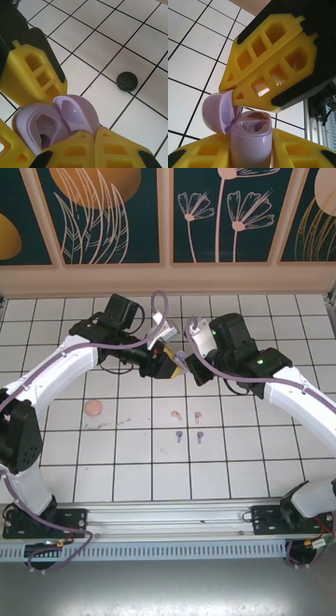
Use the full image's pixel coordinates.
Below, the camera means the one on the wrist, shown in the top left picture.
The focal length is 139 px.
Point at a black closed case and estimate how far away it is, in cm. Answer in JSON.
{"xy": [126, 80], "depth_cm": 31.6}
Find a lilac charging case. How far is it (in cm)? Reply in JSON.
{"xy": [38, 127], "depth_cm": 8.1}
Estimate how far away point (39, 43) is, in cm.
9.2
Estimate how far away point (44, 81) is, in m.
0.093
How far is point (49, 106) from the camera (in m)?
0.083
